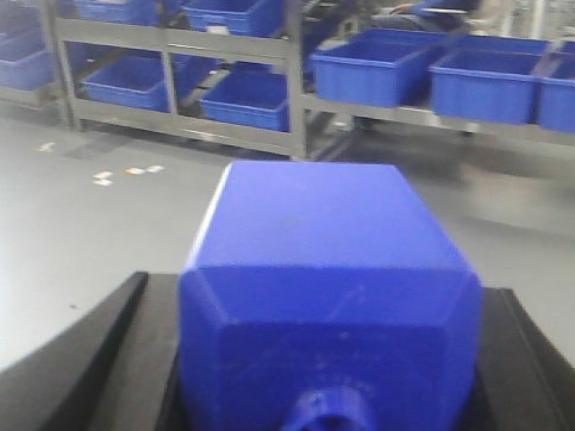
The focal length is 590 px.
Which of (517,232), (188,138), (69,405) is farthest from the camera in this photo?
(188,138)

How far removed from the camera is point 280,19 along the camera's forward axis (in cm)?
252.9

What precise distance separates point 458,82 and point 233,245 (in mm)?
1992

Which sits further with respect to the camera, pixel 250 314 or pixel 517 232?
pixel 517 232

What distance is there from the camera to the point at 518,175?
8.036ft

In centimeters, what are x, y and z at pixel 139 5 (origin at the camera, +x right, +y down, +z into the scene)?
(-65.5, -93.6, 263.4)

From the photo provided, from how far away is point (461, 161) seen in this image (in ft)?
8.502

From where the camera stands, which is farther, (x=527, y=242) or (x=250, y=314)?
(x=527, y=242)

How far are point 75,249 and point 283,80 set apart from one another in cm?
120.8

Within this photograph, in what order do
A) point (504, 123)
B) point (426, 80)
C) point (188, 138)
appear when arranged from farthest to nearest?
point (188, 138), point (426, 80), point (504, 123)

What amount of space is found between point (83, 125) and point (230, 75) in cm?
87.7

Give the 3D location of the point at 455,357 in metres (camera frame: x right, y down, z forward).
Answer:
(0.023, 0.020, 0.083)

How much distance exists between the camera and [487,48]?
2.346m

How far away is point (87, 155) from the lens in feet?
9.139

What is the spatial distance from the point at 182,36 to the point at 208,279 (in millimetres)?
2579

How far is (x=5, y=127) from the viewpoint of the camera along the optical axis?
313.2cm

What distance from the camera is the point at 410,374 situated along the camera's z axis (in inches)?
3.23

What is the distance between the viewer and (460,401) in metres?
0.087

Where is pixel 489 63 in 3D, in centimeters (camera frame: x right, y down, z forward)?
(78.4, -58.9, 225.1)

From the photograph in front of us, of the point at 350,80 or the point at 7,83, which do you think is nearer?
the point at 350,80

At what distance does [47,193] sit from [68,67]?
79.2cm

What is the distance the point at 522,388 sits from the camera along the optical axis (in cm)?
8.5
